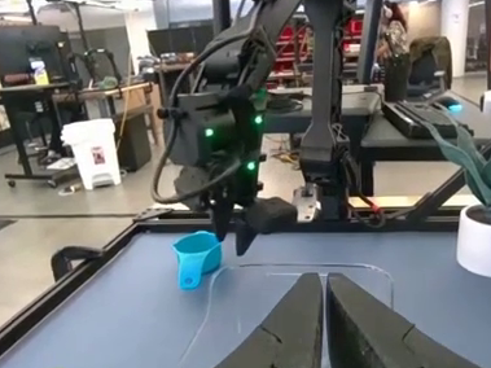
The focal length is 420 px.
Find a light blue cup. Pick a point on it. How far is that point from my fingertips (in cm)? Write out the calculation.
Where the fingertips would meet: at (323, 291), depth ≈ 11.0 cm
Light blue cup: at (196, 248), depth ≈ 68.6 cm
Forward = object depth - fingertip depth = 68.6 - 11.0 = 57.6 cm
Right of the fingertips ≈ -15.5 cm
Down from the fingertips ≈ 2.9 cm
Straight-line distance = sqrt(forward^2 + right^2 + down^2) = sqrt(57.6^2 + (-15.5)^2 + 2.9^2) = 59.7 cm
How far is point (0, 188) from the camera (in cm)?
454.9
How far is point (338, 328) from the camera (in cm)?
8.5
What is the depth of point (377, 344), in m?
0.068
